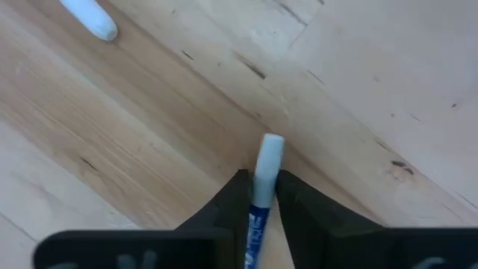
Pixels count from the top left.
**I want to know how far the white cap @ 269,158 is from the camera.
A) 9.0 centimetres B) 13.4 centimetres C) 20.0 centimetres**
A

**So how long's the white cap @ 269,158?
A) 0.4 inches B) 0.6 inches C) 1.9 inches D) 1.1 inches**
D

